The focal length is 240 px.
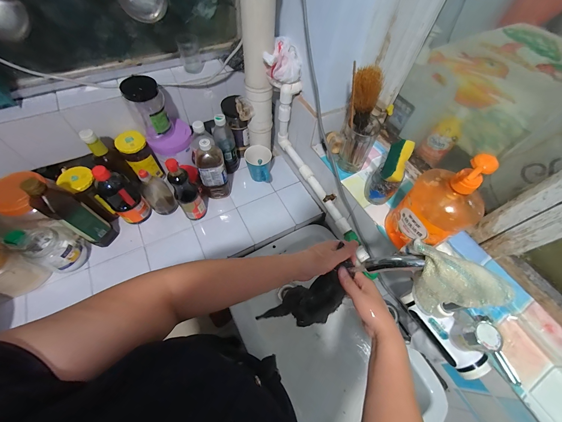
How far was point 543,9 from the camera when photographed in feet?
3.24

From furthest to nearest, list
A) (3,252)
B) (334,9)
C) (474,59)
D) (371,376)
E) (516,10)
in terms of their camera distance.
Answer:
(516,10) > (474,59) > (3,252) > (334,9) > (371,376)

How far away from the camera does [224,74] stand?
2.371 ft

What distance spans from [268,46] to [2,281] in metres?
0.86

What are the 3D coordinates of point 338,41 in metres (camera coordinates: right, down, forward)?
(0.121, -0.358, 0.501)

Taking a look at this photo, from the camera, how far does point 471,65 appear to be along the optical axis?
757mm

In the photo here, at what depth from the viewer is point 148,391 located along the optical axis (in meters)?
0.33

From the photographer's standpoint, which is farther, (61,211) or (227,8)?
(227,8)

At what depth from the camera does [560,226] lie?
40.1 centimetres

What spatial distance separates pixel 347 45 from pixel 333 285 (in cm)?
50.6

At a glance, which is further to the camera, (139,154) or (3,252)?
(139,154)

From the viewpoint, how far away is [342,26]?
48.0cm

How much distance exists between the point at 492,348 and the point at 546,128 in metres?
0.51

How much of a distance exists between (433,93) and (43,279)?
111.4 cm

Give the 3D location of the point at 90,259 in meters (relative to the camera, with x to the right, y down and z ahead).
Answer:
(-0.550, 0.141, 0.686)

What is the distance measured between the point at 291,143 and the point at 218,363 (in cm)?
64.9

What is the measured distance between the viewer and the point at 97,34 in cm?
59.7

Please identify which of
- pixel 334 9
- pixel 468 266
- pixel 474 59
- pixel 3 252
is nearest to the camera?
pixel 468 266

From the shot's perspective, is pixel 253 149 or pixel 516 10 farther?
pixel 516 10

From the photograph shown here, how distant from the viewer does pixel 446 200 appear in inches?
16.84

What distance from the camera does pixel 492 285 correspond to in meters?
0.30

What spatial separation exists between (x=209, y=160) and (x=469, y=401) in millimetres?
874

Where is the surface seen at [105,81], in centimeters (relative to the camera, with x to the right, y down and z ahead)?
(-47.9, -35.2, 64.8)
